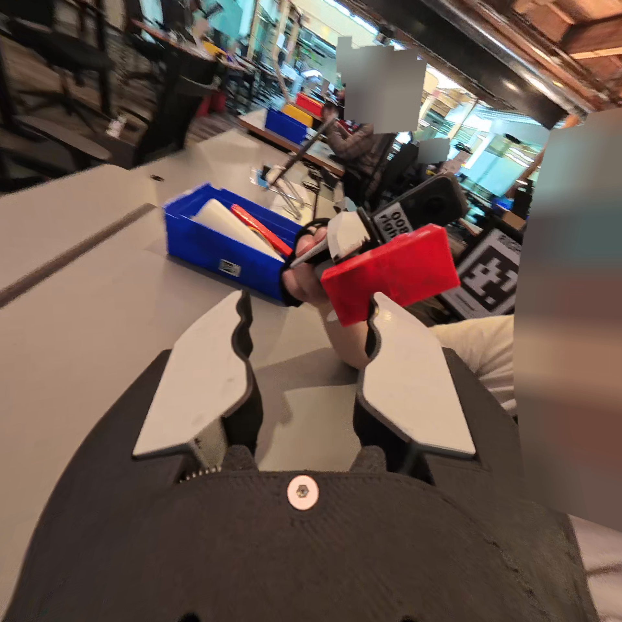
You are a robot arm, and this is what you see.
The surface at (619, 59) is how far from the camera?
401.1 cm
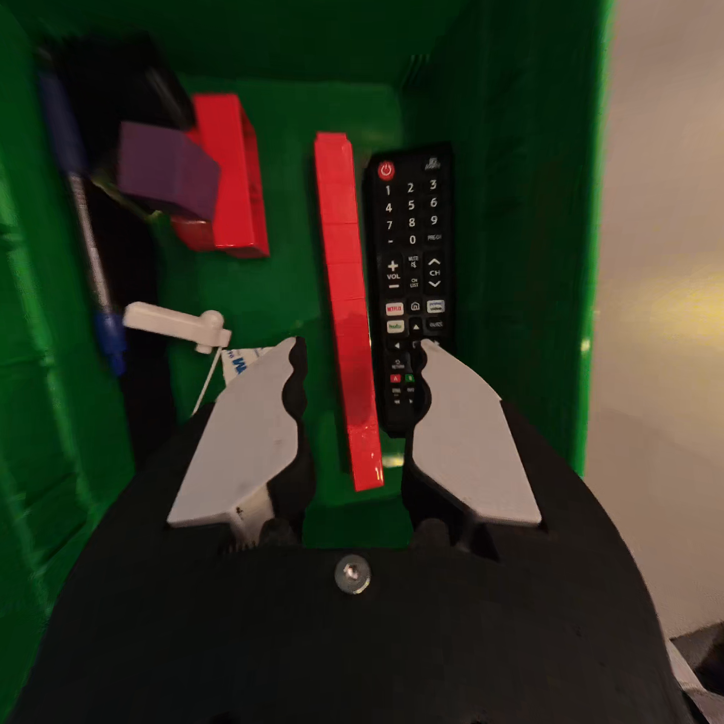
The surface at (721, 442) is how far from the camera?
28.2 cm
